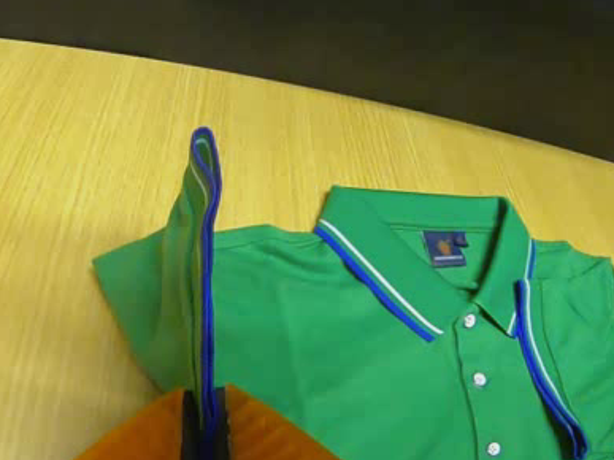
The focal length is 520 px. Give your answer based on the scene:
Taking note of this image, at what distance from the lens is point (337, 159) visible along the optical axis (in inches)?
13.63

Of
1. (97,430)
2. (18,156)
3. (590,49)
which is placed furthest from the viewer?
(590,49)

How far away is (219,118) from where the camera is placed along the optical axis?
1.093 feet

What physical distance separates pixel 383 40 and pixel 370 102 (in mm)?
72

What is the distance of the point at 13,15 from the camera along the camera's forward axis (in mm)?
288

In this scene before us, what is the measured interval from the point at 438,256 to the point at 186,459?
243mm

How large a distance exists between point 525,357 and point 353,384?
0.408 ft

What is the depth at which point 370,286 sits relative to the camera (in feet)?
0.93

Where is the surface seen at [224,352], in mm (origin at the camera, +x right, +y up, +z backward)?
(-37, -67, -233)

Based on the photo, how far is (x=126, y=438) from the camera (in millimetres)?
113

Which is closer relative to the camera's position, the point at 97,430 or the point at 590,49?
the point at 97,430

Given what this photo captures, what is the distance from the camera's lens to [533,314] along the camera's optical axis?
30.8cm

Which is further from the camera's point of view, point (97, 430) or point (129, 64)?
point (129, 64)

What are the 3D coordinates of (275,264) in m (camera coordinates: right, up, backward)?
(-0.017, -0.021, -0.272)

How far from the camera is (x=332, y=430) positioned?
226 mm

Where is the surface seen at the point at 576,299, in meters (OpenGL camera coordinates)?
(0.200, -0.060, -0.333)

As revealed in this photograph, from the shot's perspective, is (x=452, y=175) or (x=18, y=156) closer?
(x=18, y=156)

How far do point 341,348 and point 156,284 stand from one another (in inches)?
3.98

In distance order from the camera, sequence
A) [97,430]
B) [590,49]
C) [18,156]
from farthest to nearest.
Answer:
[590,49] > [18,156] > [97,430]

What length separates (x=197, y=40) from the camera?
1.086ft

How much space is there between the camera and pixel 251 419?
0.427 feet

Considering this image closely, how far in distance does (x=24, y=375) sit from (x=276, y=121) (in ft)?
0.82

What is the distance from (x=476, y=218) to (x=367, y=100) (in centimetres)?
14.1
